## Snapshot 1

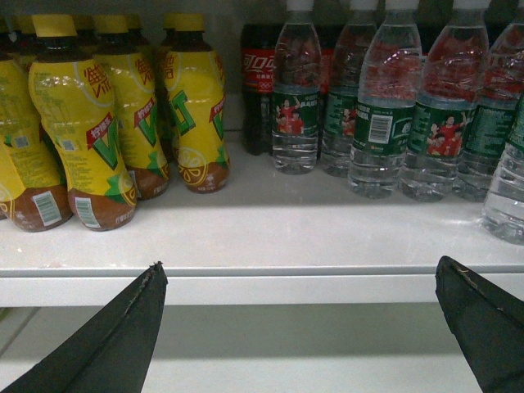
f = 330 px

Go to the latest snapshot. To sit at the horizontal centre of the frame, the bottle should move right.
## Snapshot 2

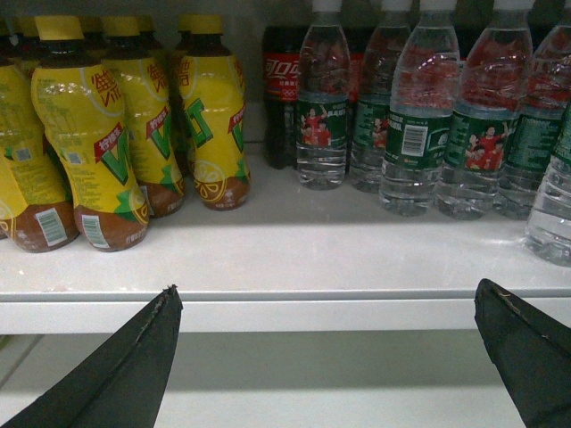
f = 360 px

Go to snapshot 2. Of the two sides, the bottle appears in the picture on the left.
